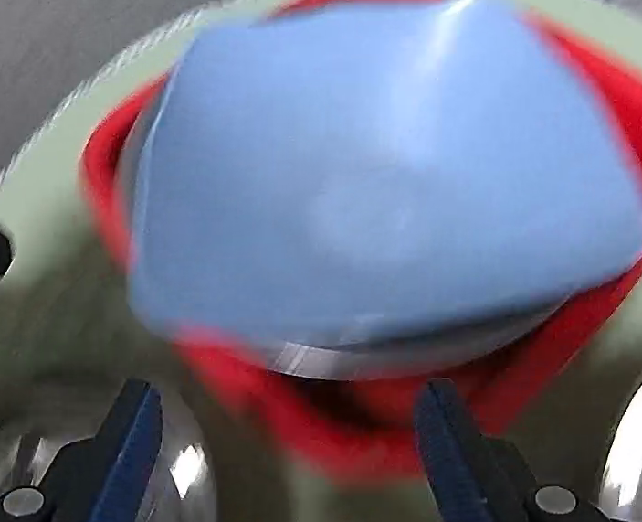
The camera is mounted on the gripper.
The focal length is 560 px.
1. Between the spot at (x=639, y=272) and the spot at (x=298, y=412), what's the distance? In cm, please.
Roughly 12.1 cm
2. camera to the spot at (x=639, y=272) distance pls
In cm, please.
Roughly 16.9 cm
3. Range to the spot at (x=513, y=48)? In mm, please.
Roughly 229 mm
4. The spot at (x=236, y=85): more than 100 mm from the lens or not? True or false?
True
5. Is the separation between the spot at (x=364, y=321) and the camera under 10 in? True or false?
True
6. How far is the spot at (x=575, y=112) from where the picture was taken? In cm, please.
Roughly 19.8 cm
